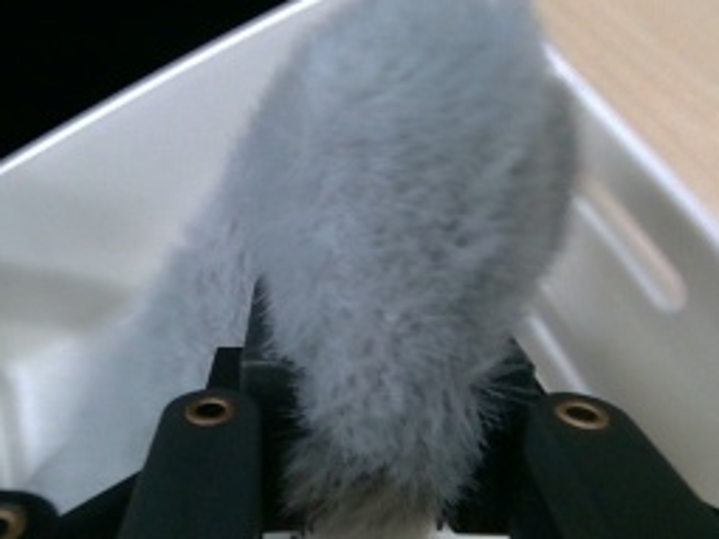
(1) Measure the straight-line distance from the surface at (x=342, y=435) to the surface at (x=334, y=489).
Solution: Somewhere around 0.7 centimetres.
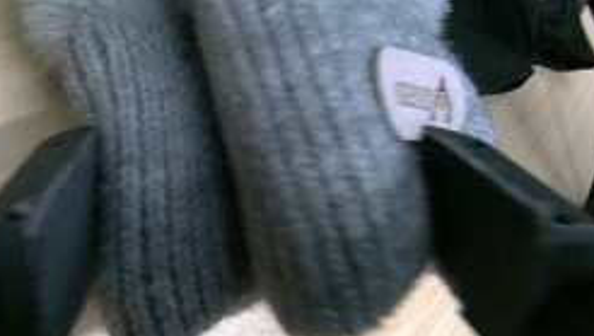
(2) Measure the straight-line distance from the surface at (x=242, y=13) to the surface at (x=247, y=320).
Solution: Somewhere around 8.2 centimetres.
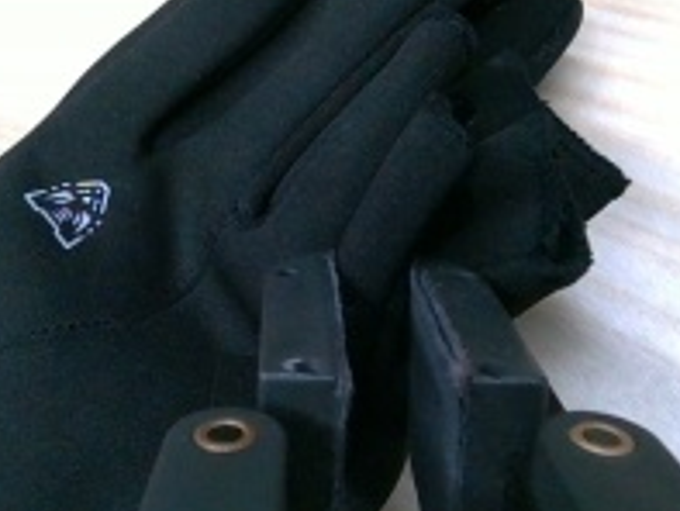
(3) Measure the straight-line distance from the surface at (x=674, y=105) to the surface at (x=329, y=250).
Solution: Somewhere around 9.4 centimetres.
